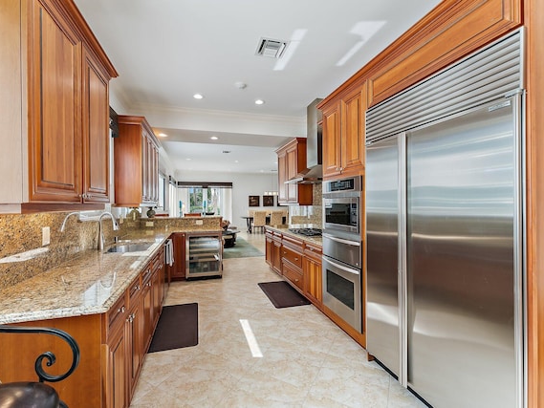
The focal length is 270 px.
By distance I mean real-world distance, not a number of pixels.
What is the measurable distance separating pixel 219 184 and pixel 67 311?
11.4m

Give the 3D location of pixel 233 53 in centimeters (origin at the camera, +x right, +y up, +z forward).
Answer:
(-39, 152, 270)

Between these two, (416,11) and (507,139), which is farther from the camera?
(416,11)

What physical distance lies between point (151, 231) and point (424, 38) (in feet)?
15.0

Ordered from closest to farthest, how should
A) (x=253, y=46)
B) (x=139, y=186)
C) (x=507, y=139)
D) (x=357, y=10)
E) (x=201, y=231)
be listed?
(x=507, y=139) → (x=357, y=10) → (x=253, y=46) → (x=139, y=186) → (x=201, y=231)

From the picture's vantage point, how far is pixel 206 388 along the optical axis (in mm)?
1991

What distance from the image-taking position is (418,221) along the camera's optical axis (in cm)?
175

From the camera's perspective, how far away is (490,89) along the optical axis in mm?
1330

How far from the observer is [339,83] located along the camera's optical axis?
3452 millimetres

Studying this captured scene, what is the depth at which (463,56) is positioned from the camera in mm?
1484

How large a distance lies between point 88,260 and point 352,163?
247cm

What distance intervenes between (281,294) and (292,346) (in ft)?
4.72

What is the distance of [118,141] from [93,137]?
5.77 feet

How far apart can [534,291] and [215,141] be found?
4812 millimetres

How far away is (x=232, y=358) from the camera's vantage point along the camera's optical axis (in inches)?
93.3

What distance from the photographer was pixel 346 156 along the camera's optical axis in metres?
2.66

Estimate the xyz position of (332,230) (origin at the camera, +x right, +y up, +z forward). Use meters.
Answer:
(0.64, -0.29, 2.87)

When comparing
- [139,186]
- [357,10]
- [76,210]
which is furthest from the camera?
[139,186]

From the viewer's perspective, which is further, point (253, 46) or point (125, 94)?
point (125, 94)

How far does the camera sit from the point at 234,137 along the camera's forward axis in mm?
4807

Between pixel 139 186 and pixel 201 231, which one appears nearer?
pixel 139 186

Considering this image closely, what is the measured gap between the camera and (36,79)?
3.92 ft

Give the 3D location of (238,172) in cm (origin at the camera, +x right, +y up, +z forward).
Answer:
(-157, 147, 1257)
